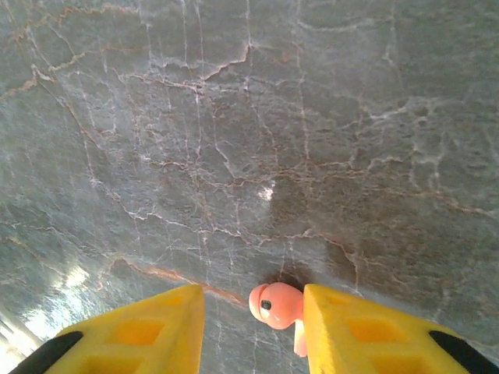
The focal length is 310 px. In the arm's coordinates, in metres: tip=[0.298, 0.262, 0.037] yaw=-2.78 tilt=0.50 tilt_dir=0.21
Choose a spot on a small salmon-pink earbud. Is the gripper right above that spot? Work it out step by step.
Small salmon-pink earbud: pixel (276, 303)
Spot straight below the gripper: (279, 264)
Error right in the picture ≈ 0.003 m
Error up in the picture ≈ -0.009 m
Picture right, in the arm's axes = (cos(yaw), sin(yaw)) = (cos(-2.78), sin(-2.78)) = (-0.935, -0.354)
Picture up, in the arm's axes = (-sin(yaw), cos(yaw)) = (0.354, -0.935)
Move = error right × picture right + error up × picture up = 0.003 × (-0.935, -0.354) + (-0.009) × (0.354, -0.935) = (-0.006, 0.007) m
Target = tip + move = (0.298, 0.262) + (-0.006, 0.007) = (0.292, 0.269) m
Distance to move = √((-0.006)² + 0.007²) = 0.009 m
Lined up (within 0.02 m)? 0.009 < 0.02, so yes
